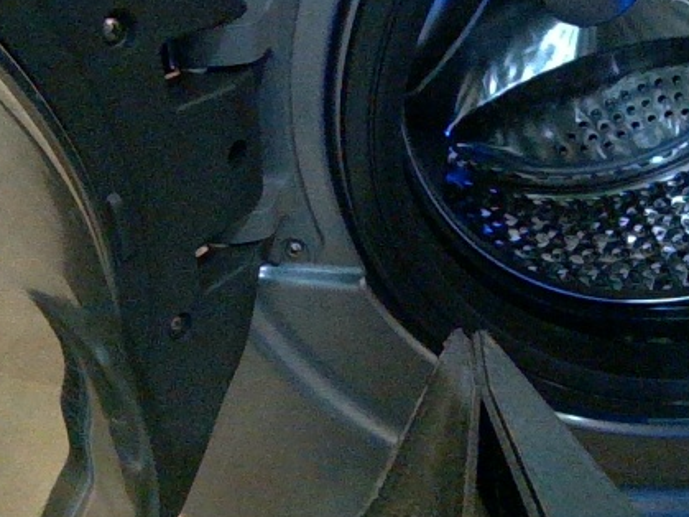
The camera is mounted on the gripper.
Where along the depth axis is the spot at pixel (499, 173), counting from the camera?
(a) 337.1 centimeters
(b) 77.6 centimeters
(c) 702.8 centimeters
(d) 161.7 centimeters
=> (b) 77.6 centimeters
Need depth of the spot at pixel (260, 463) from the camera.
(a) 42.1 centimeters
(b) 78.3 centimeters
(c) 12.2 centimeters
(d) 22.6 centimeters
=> (a) 42.1 centimeters
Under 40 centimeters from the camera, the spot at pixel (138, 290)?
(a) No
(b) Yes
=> (b) Yes
